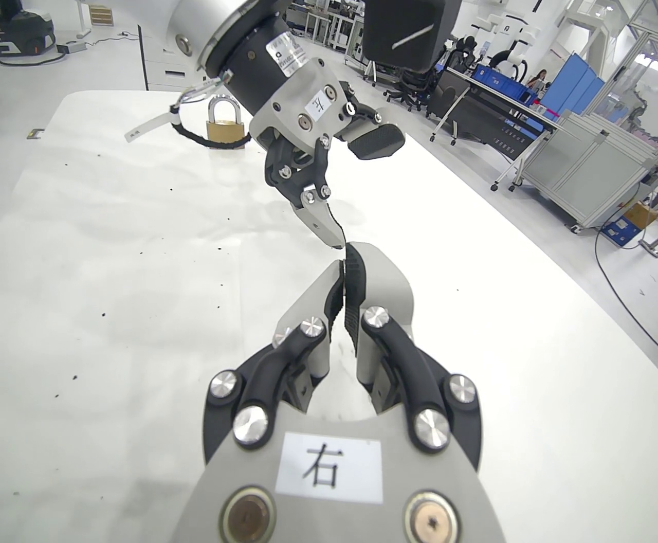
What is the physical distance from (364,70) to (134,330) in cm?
557.7

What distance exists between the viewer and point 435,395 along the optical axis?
2.55 inches

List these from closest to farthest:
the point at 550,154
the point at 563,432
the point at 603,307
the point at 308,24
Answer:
the point at 563,432 < the point at 603,307 < the point at 550,154 < the point at 308,24

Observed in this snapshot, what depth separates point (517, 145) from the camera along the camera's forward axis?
2405mm

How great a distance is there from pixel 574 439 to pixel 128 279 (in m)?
0.36

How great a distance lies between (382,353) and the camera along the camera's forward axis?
80 millimetres

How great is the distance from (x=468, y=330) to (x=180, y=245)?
26.6 centimetres

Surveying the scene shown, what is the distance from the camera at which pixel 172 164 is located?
27.8 centimetres

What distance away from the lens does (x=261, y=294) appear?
0.639 ft

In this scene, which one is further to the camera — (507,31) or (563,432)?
(507,31)

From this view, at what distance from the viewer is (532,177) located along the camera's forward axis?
2.72 metres

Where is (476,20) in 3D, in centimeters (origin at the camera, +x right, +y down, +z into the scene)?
(213.7, -357.9, 352.0)

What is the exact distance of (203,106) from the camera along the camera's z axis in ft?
1.31

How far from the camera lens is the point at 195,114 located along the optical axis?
0.37 m

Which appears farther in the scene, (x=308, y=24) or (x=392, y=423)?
(x=308, y=24)

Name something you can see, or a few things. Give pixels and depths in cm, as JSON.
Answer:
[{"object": "brass padlock", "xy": [223, 126], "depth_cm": 30.6}, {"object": "tabletop", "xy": [153, 247], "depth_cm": 20.0}]

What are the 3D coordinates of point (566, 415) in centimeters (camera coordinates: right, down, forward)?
(19.0, 13.2, 18.6)

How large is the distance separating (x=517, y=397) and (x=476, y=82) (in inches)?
131.50
